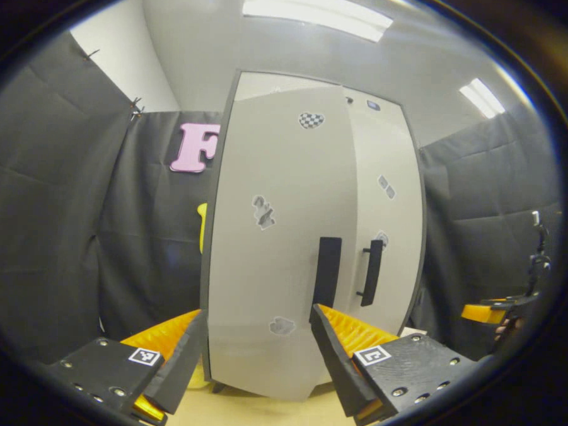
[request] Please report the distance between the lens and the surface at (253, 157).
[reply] about 403 mm
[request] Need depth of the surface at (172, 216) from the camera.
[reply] about 925 mm
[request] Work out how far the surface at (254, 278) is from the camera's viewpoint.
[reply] about 366 mm
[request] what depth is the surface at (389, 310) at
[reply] about 424 mm
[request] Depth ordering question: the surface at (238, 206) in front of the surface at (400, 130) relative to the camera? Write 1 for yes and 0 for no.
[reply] 1
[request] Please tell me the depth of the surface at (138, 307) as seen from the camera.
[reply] about 756 mm
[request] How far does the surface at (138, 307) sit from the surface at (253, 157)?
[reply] about 1067 mm
